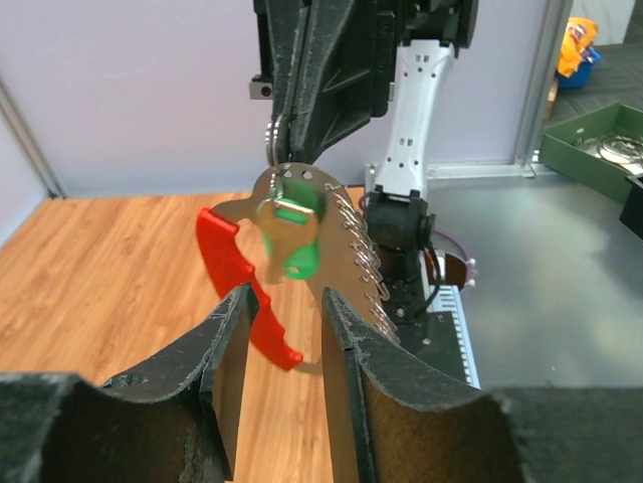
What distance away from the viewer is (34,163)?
36.22 inches

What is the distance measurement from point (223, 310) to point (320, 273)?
0.068 meters

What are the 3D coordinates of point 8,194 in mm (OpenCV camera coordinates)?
(-655, -98, 854)

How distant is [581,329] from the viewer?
57.2 cm

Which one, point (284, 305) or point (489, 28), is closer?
point (284, 305)

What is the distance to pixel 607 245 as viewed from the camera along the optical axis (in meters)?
0.682

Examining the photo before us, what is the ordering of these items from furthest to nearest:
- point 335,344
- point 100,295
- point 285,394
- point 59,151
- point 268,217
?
point 59,151
point 100,295
point 285,394
point 268,217
point 335,344

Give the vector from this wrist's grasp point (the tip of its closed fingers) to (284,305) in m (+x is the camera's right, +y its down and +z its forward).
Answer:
(-0.043, 0.076, 0.493)

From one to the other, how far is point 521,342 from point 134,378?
574 millimetres

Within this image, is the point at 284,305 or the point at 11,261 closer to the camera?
the point at 284,305

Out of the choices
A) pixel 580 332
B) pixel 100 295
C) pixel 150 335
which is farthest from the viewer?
pixel 100 295

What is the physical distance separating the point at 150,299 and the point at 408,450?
2.235 ft

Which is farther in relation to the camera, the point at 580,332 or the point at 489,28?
the point at 489,28

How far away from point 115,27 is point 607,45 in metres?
3.929

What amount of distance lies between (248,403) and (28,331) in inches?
15.17

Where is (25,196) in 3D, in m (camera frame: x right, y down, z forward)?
(-0.653, -0.099, 0.904)

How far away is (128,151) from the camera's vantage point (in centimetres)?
91.0

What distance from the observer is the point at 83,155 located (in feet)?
3.035

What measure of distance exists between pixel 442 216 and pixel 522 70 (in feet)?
0.903

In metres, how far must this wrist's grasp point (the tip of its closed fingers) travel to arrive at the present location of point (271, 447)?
0.396

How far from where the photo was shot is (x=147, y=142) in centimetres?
89.3

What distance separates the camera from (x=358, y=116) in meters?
0.223

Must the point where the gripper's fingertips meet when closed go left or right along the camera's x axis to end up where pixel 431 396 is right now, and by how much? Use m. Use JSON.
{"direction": "right", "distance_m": 0.030}

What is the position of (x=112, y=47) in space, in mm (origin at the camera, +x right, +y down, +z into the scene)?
(-386, -356, 768)

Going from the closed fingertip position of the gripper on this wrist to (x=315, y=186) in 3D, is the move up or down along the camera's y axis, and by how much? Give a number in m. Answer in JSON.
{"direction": "up", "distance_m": 0.040}

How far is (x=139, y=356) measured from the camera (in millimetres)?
587

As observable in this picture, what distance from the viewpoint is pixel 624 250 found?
0.672 metres
